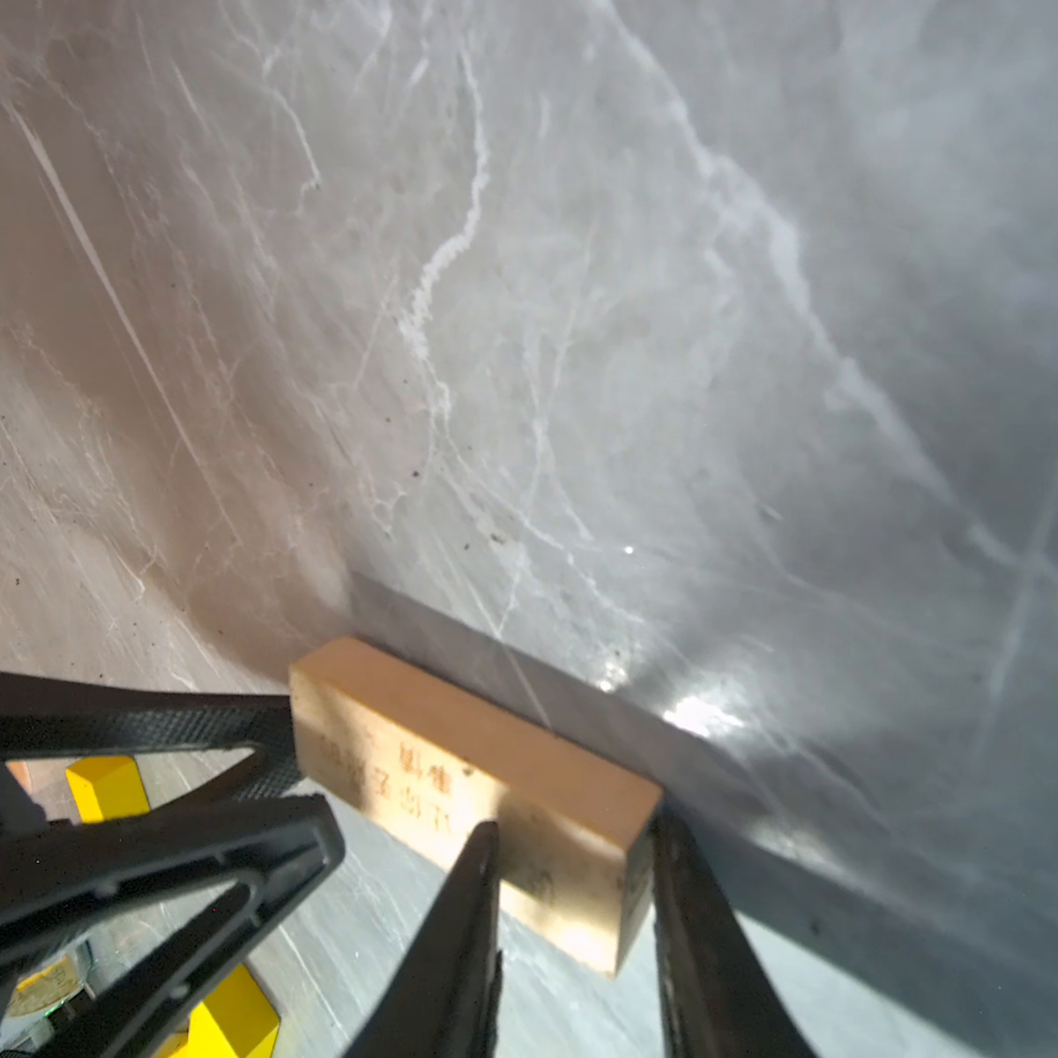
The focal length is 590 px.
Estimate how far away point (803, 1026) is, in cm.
9.1
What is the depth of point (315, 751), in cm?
11.9
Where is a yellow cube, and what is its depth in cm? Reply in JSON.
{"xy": [108, 791], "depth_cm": 22.8}
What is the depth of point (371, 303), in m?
0.106
